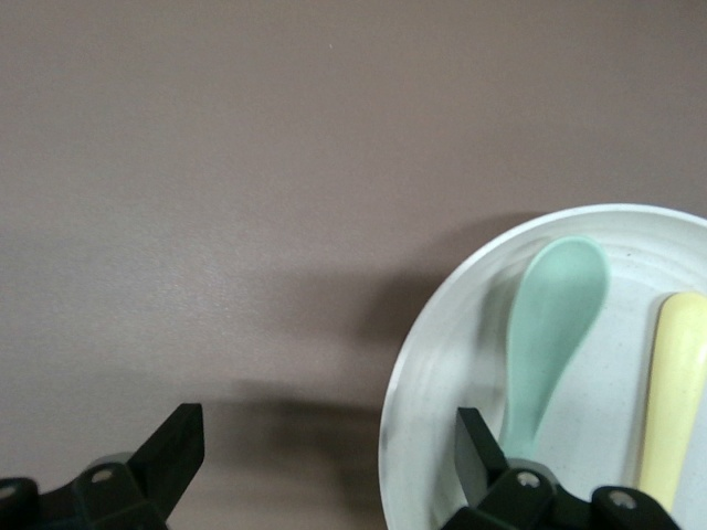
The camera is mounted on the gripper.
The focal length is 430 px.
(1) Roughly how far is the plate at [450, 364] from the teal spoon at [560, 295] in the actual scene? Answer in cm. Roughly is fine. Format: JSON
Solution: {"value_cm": 6}
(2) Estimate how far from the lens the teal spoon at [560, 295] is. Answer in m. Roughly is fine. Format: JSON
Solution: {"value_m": 0.18}
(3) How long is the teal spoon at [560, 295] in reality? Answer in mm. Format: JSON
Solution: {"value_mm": 83}
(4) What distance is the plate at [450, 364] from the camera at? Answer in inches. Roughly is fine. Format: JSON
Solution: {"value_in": 7}
